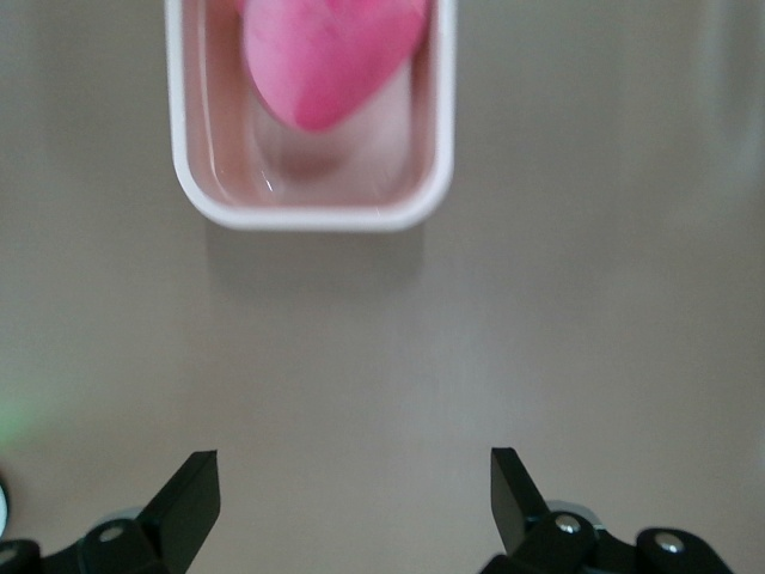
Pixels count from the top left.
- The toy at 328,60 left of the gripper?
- Yes
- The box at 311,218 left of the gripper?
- Yes
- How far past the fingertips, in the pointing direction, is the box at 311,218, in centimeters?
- Around 23.7 centimeters to go.
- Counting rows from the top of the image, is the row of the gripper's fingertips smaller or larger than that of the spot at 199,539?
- The row number is smaller for the gripper's fingertips.
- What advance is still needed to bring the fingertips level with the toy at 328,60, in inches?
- The toy at 328,60 is 10.8 inches ahead.
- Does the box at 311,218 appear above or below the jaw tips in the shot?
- The box at 311,218 appears above the jaw tips in the shot.
